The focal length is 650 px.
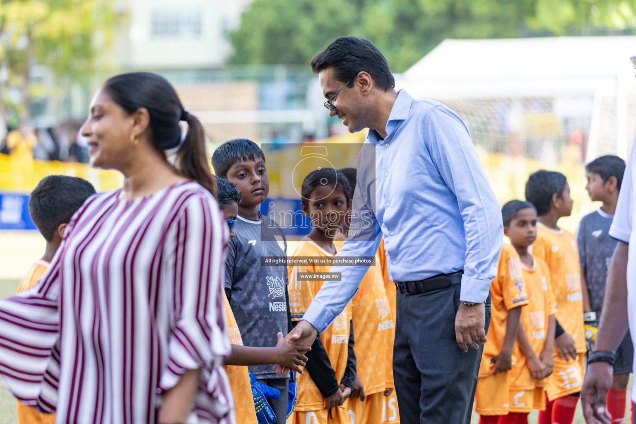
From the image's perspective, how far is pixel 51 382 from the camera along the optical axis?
185 cm

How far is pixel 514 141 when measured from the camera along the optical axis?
53.8 ft

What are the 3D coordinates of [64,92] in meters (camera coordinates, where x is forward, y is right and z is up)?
(33.09, -12.89, 6.09)

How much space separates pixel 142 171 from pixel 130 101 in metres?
0.19

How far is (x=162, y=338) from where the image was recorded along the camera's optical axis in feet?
5.36

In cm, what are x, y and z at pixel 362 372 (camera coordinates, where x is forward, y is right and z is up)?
(371, 25, -91)

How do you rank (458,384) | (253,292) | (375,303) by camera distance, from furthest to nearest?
(375,303)
(253,292)
(458,384)

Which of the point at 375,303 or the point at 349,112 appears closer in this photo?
the point at 349,112

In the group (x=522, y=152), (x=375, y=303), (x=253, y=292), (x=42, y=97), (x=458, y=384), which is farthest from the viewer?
(x=42, y=97)

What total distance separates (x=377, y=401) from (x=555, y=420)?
1.45 meters

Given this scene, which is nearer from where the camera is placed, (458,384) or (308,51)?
(458,384)

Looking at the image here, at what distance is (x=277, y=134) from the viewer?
2691cm

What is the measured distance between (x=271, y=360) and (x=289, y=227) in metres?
2.46

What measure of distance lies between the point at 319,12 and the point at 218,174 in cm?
3586

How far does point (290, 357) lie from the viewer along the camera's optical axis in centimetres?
261

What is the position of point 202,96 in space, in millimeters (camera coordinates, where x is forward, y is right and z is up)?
(37531, -6669, 6669)

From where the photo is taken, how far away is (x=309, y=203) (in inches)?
147

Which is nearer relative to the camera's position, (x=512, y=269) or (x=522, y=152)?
(x=512, y=269)

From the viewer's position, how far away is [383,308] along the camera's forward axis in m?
3.81

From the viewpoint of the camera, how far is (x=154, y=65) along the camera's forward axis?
4625 centimetres

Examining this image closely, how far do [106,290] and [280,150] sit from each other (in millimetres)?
11030

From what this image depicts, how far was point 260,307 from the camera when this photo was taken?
123 inches

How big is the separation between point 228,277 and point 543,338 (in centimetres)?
239
